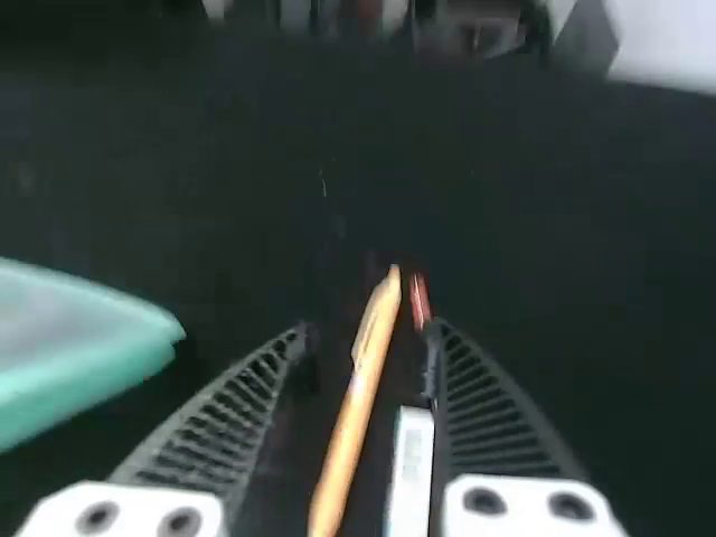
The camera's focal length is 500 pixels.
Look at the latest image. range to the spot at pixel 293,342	12.1cm.
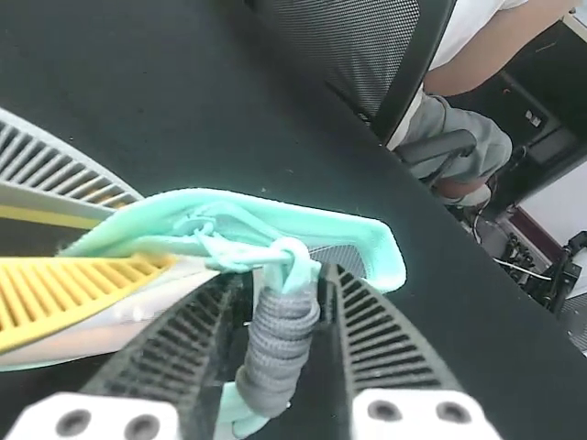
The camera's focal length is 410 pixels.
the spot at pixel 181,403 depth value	7.7cm.
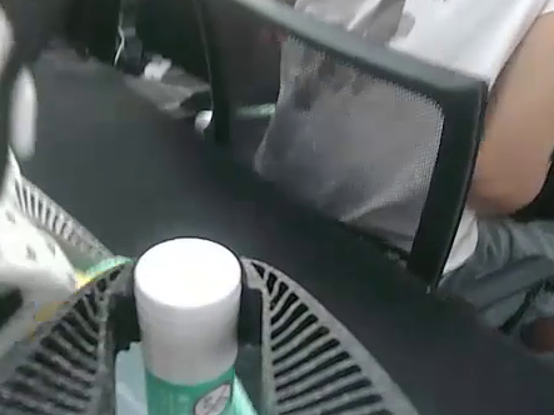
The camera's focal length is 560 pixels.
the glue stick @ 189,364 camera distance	12.6cm.
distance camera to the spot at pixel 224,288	11.9cm.
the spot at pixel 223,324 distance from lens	12.1cm.
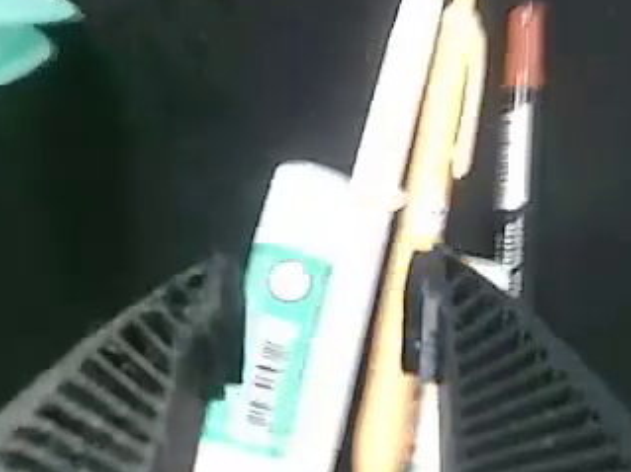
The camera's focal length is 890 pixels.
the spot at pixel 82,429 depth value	10.5cm.
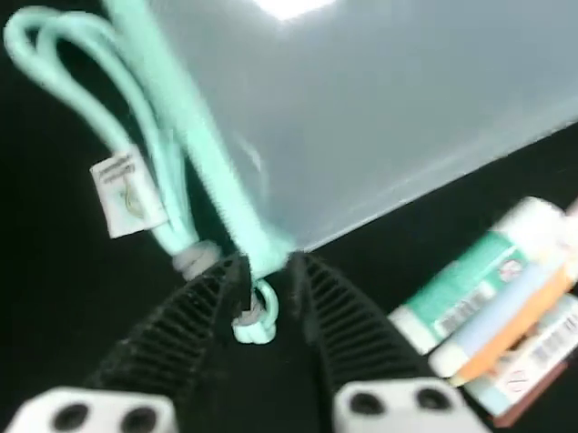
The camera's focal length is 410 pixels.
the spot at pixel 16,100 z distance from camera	16.1cm.
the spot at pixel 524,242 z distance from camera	15.7cm.
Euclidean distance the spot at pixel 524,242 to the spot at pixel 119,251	16.2cm.
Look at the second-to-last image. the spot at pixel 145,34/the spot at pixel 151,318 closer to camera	The spot at pixel 151,318.
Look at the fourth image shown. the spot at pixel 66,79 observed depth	23.9cm.
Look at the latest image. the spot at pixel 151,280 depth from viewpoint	17.4cm.
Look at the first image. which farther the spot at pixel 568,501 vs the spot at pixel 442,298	The spot at pixel 442,298.
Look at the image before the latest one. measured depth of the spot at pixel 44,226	23.3cm.
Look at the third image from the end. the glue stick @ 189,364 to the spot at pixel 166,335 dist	1.1cm.
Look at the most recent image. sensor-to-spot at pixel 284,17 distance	15.2cm.
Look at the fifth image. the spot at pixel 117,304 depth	17.4cm.
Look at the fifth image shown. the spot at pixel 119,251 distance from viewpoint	17.2cm.
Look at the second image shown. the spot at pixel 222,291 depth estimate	10.9cm.
